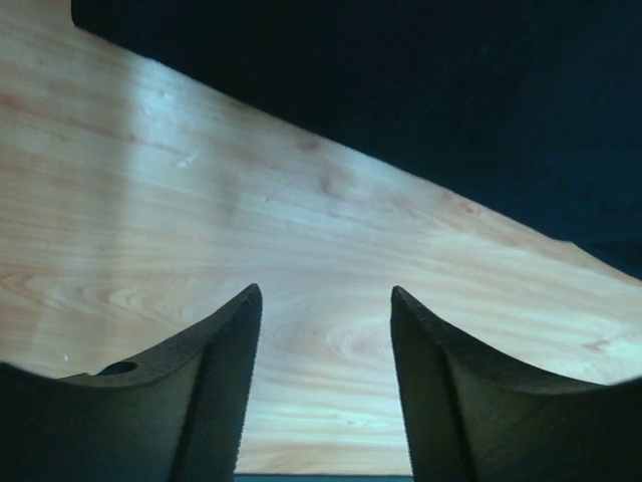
What's the depth of pixel (229,63) in this frame? [cm]
In this image, the depth of pixel (229,63) is roughly 13.2 centimetres.

dist pixel (322,286) to pixel (434,195)? [cm]
Pixel (322,286) and pixel (434,195) sit about 7.3 centimetres from each other.

Using depth, how far is pixel (229,63) from pixel (522,32)? [cm]
Between pixel (229,63) and pixel (522,32), the distance is 10.7 centimetres.

what depth is pixel (322,286) at
[cm]
Seen from the camera, pixel (322,286) lies at a depth of 20.5 centimetres.

Is pixel (324,303) nearer to the camera than pixel (434,195), or the other way round?
Between pixel (434,195) and pixel (324,303), the one closer to the camera is pixel (434,195).

With pixel (545,174) as zero, what's the depth of pixel (624,364)? [cm]
Behind pixel (545,174), at a greater camera distance, sits pixel (624,364), by 13.4 centimetres.

Kindly provide the distance between pixel (545,174) and pixel (324,303). [cm]
The distance from pixel (545,174) to pixel (324,303) is 12.6 centimetres.

